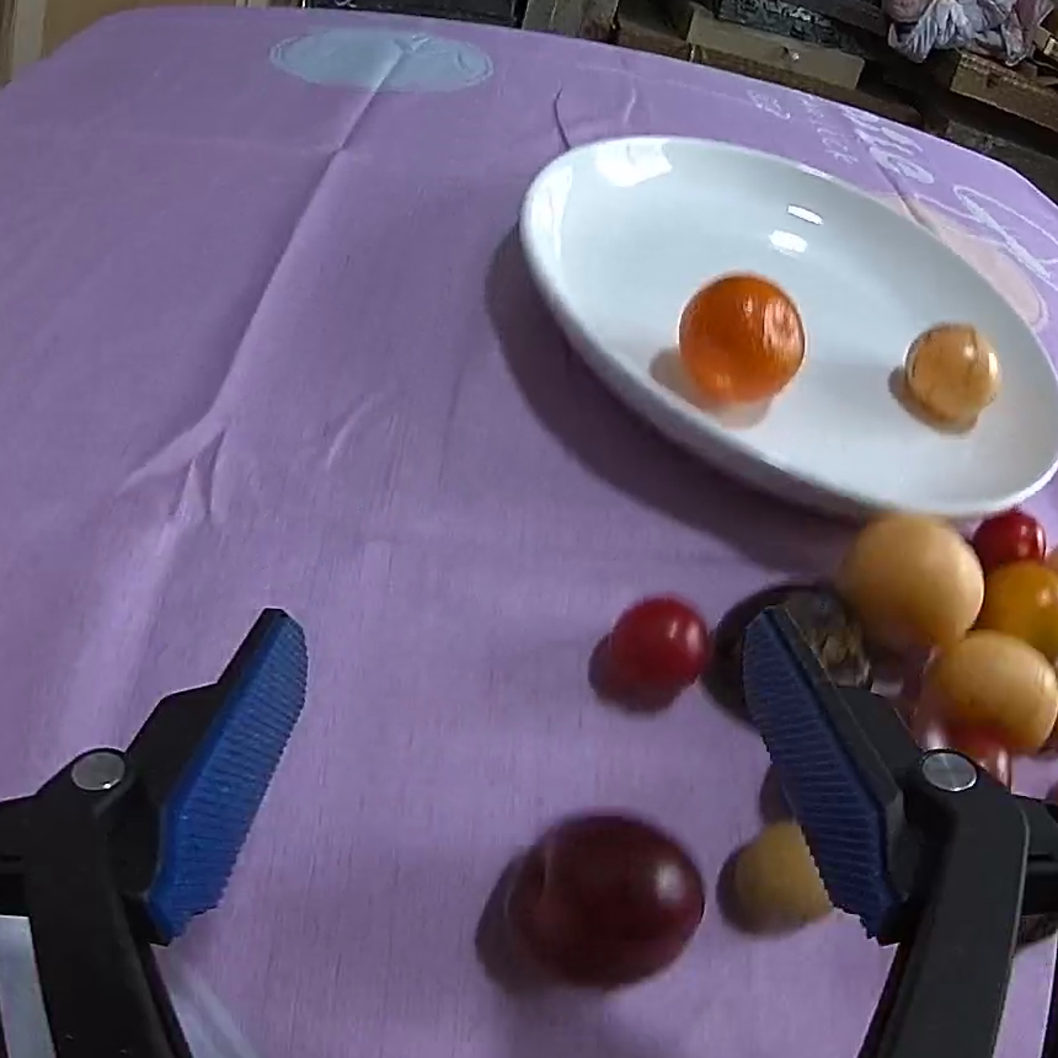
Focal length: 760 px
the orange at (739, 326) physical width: 4.4 cm
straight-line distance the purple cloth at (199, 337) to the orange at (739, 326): 19.4 cm
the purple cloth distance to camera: 26.3 cm
